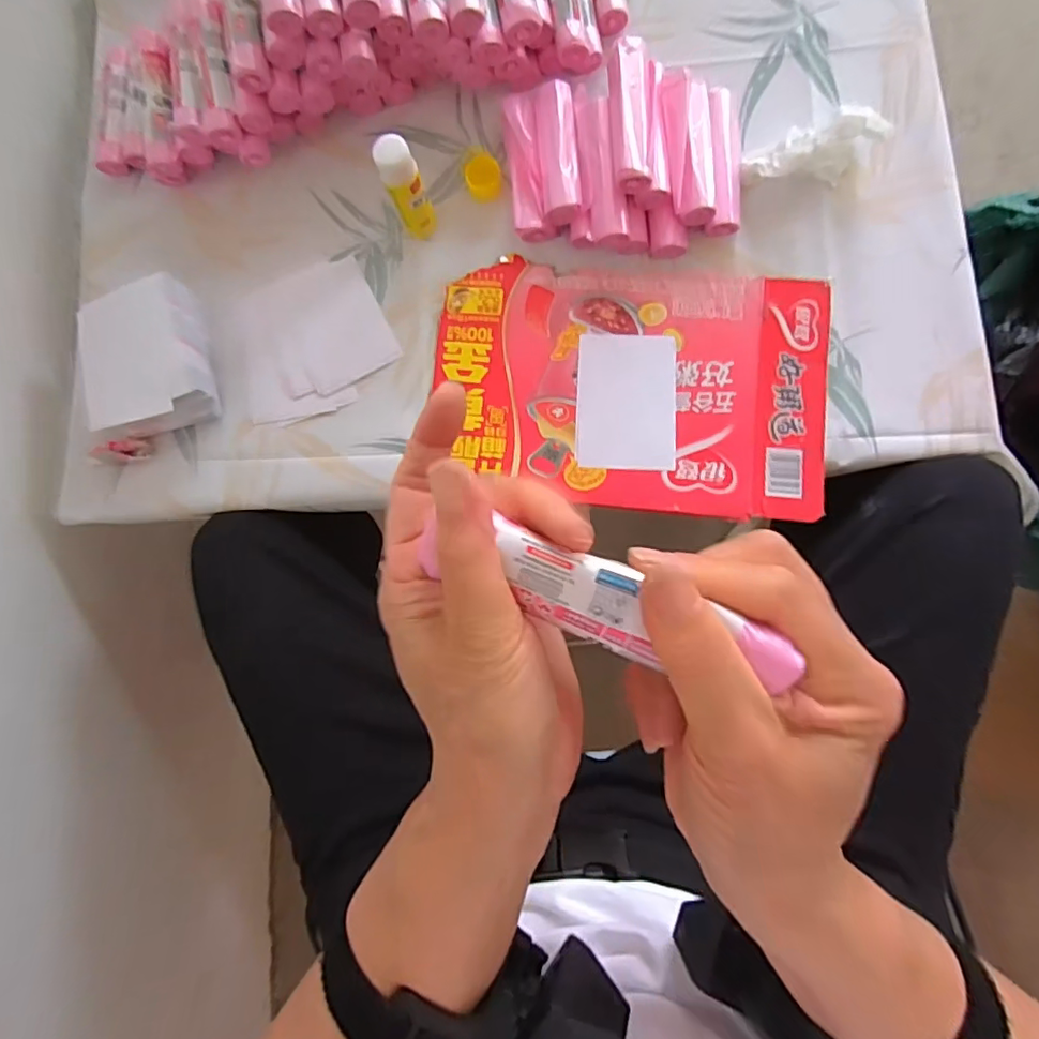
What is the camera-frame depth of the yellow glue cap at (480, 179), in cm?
53.3
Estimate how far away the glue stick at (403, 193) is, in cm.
49.6
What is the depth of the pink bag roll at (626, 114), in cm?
47.5
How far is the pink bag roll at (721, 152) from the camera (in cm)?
50.9
